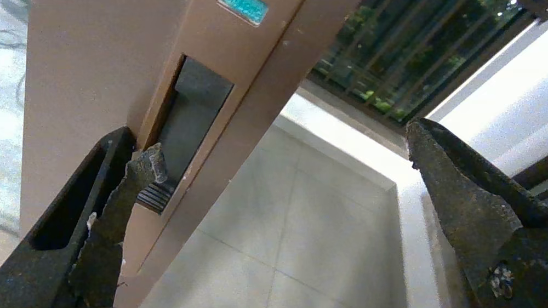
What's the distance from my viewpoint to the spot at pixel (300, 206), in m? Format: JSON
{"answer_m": 1.59}

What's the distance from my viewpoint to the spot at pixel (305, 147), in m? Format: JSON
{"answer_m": 1.83}

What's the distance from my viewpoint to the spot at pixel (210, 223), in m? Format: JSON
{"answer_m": 1.32}

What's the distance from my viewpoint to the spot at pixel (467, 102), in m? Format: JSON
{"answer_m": 1.58}

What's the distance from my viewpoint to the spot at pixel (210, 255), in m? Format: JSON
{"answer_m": 1.25}

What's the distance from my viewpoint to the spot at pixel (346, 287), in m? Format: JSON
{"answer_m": 1.45}

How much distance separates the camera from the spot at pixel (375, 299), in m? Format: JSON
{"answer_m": 1.48}

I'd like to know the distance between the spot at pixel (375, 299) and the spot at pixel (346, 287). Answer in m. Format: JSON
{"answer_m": 0.14}

